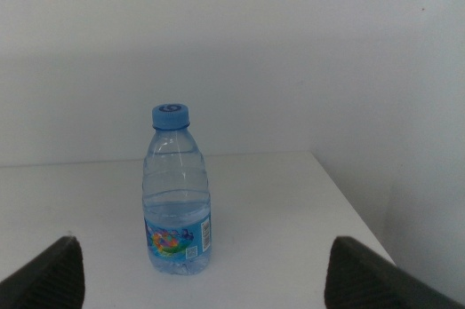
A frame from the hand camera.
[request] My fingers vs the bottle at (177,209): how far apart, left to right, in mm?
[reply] 14 mm left
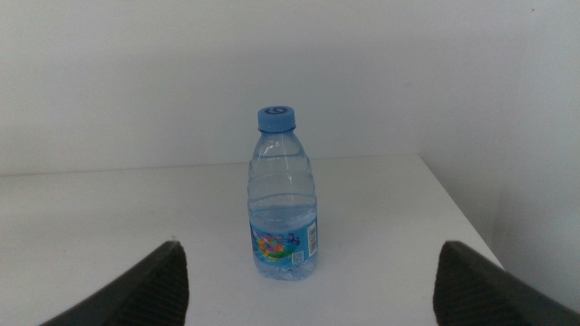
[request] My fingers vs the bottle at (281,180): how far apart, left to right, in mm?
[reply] 15 mm left
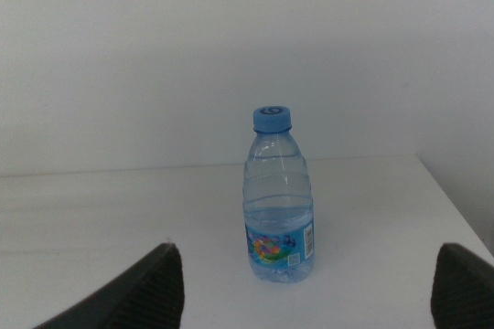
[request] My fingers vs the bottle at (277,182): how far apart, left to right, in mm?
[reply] 15 mm left
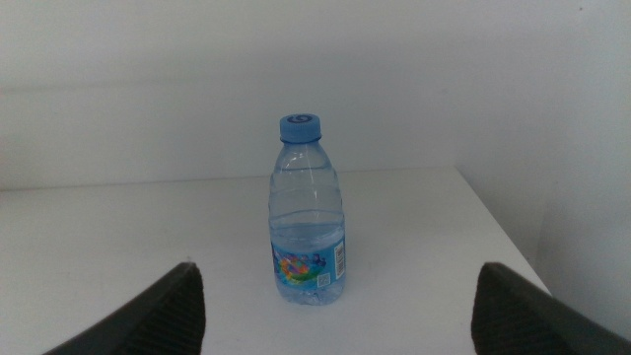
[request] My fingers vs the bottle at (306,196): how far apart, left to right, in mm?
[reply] 15 mm left
